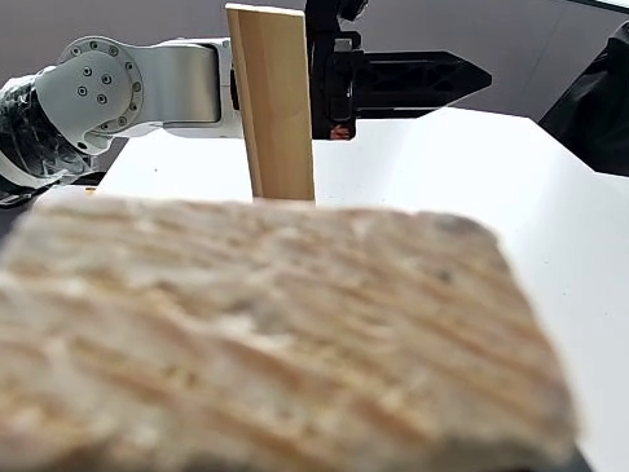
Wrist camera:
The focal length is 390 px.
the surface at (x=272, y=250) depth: 0.067 m
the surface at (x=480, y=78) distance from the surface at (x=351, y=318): 0.207 m
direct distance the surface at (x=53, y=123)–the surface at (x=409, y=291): 0.297 m
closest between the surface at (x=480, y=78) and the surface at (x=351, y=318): the surface at (x=351, y=318)
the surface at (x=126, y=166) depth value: 0.492 m
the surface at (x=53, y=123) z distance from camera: 0.273 m
